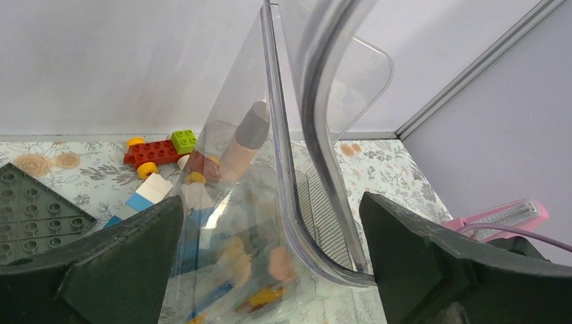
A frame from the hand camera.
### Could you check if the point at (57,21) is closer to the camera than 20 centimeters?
No

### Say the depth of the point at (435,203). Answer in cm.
About 83.2 centimeters

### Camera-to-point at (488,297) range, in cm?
About 6.2 centimeters

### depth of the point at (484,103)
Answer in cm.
About 82.5 centimeters

